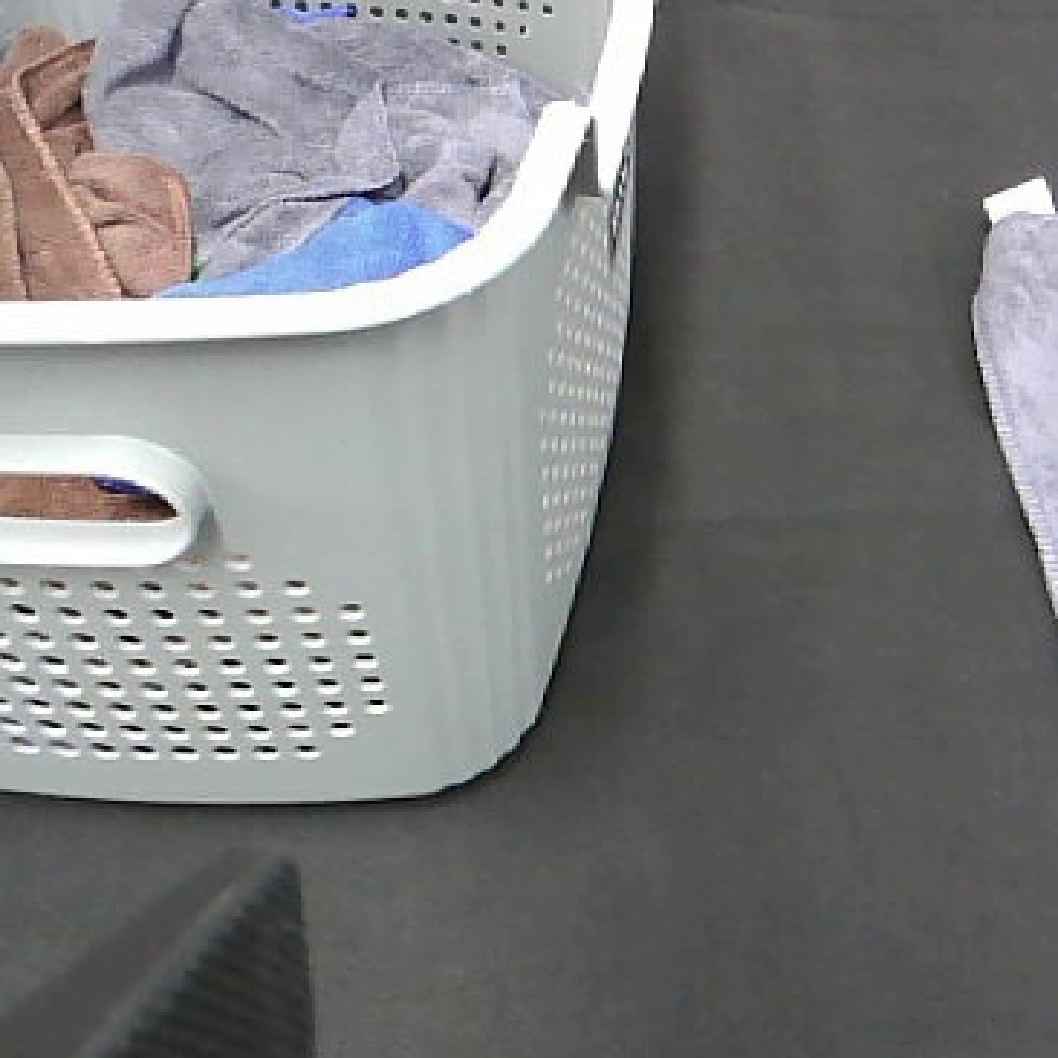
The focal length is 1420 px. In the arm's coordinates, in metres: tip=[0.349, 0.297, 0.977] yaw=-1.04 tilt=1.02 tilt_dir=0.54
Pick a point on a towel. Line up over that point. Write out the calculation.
Towel: pixel (284, 119)
Going straight down, the gripper lands: below the picture
Offset right in the picture: about -0.142 m
Offset up in the picture: about 0.364 m
Picture right, in the arm's axes = (cos(yaw), sin(yaw)) = (cos(-1.04), sin(-1.04)) = (0.506, -0.862)
Picture up, in the arm's axes = (-sin(yaw), cos(yaw)) = (0.862, 0.506)
Move = offset right * picture right + offset up * picture up = -0.142 * (0.506, -0.862) + 0.364 * (0.862, 0.506) = (0.242, 0.307) m
Goal = tip + move = (0.349, 0.297) + (0.242, 0.307) = (0.591, 0.604) m
Distance to move = sqrt(0.242^2 + 0.307^2) = 0.391 m
Lined up already (within 0.02 m)? 0.391 >= 0.02, so no
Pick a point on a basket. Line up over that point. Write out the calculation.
Basket: pixel (380, 452)
Going straight down, the gripper lands: below the picture
Offset right in the picture: about -0.064 m
Offset up in the picture: about 0.140 m
Picture right, in the arm's axes = (cos(yaw), sin(yaw)) = (cos(-1.04), sin(-1.04)) = (0.506, -0.862)
Picture up, in the arm's axes = (-sin(yaw), cos(yaw)) = (0.862, 0.506)
Move = offset right * picture right + offset up * picture up = -0.064 * (0.506, -0.862) + 0.140 * (0.862, 0.506) = (0.088, 0.126) m
Goal = tip + move = (0.349, 0.297) + (0.088, 0.126) = (0.437, 0.423) m
Distance to move = sqrt(0.088^2 + 0.126^2) = 0.154 m
Lined up already (within 0.02 m)? 0.154 >= 0.02, so no
